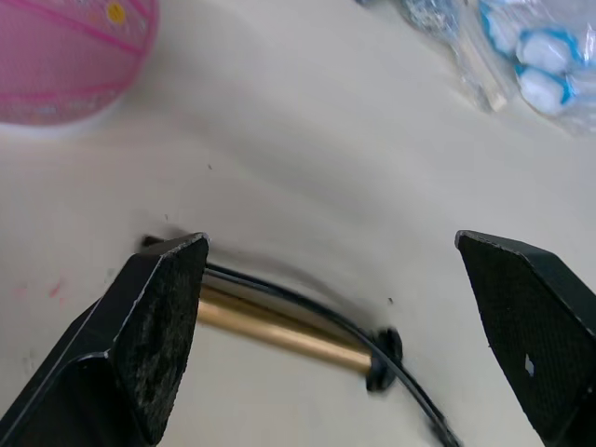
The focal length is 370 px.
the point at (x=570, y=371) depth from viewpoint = 6 centimeters
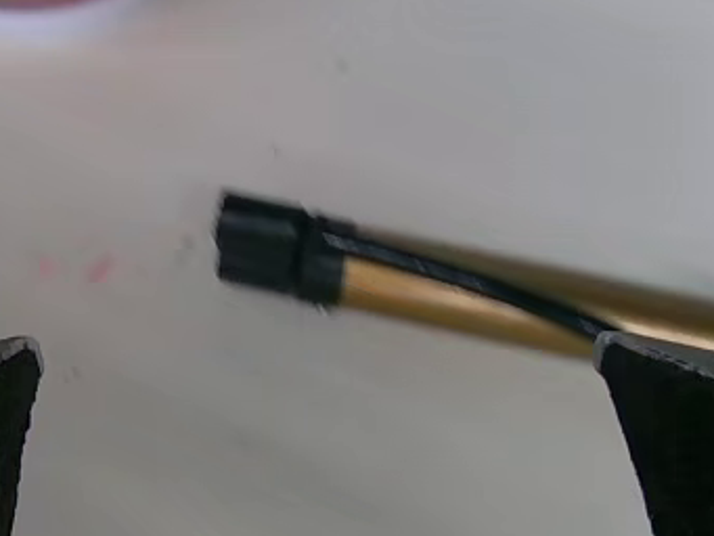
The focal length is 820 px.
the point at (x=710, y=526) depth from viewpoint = 8 centimeters
